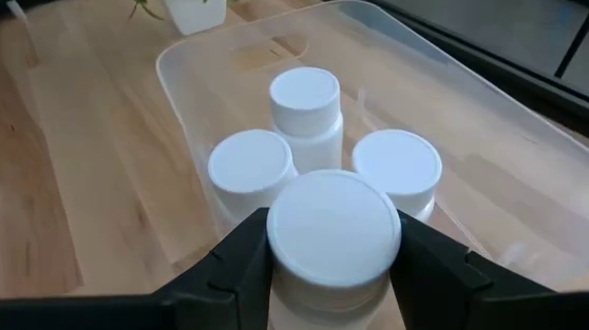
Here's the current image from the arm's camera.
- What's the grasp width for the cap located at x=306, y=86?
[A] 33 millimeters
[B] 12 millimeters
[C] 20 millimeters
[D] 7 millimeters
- [A]
